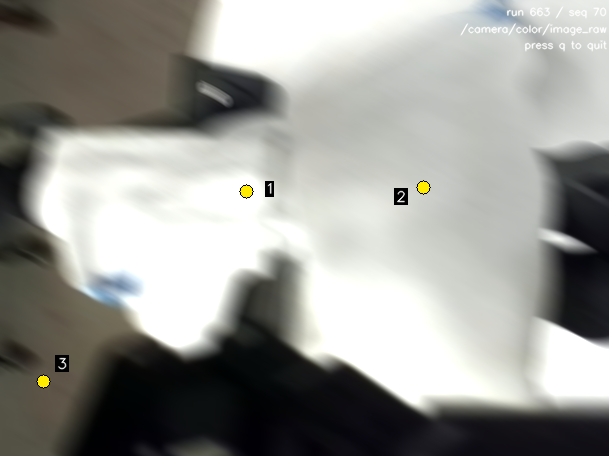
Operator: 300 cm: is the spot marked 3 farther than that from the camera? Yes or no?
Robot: No
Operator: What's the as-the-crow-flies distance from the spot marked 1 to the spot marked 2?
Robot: 6.2 cm
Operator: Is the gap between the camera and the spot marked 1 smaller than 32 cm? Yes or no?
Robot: Yes
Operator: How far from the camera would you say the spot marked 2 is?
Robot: 18.7 cm
